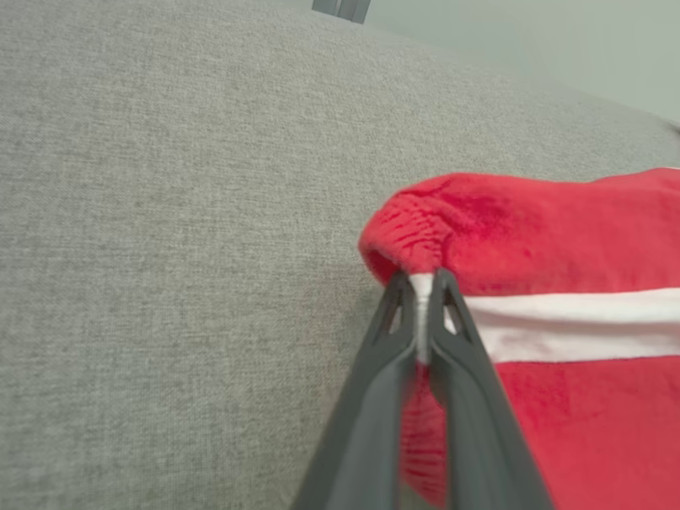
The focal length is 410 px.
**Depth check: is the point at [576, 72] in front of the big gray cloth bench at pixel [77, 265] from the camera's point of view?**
No.

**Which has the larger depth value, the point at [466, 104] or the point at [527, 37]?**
The point at [527, 37].

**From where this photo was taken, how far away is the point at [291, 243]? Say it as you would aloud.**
Sixteen centimetres.

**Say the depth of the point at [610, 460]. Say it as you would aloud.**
Thirteen centimetres.

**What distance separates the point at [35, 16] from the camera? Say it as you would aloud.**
Twenty centimetres.

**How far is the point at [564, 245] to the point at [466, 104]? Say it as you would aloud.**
Seventeen centimetres.

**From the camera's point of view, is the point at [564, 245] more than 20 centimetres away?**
No.

